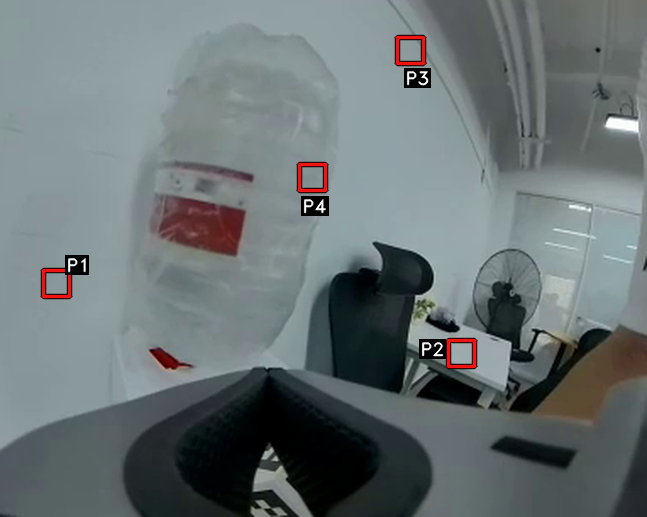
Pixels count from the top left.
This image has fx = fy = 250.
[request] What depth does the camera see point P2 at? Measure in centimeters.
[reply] Close to 109.6 cm.
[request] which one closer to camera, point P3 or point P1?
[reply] Point P1 is closer.
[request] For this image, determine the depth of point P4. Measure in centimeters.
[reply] It's about 30.7 cm away.
